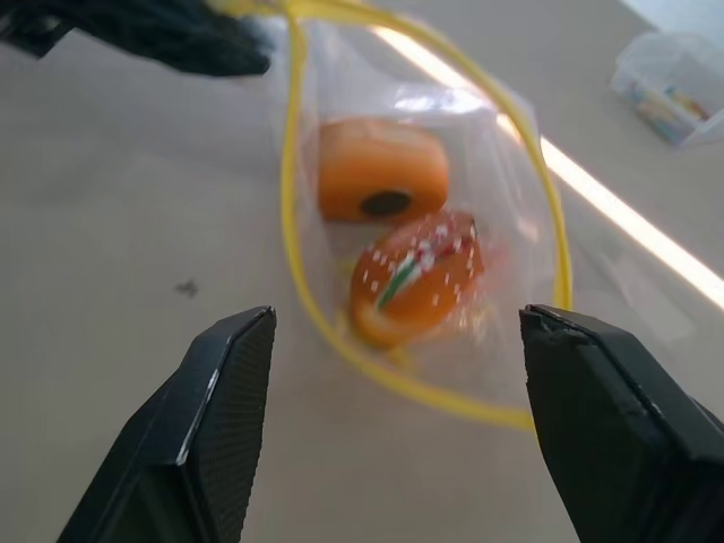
Q1. Quick one: point <601, 270> nearer the lens than point <399, 187>? Reply YES or NO.
A1. NO

Q2. Quick one: point <405, 266> nearer the lens than point <322, 153>? Reply YES or NO.
A2. YES

Q3. how far away is point <413, 138> from the camera in this shot
A3. 0.225 meters

Q4. If I'm looking through this camera, how far away is point <427, 209>?
A4. 0.229 meters

Q5. What distance separates point <430, 210> from the camera?
A5. 0.229 meters

Q6. Please estimate how far point <430, 210> lies from point <601, 270>.
A6. 0.111 meters

Q7. How far apart, point to point, are point <405, 266> and point <322, 153>?
A7. 0.076 meters

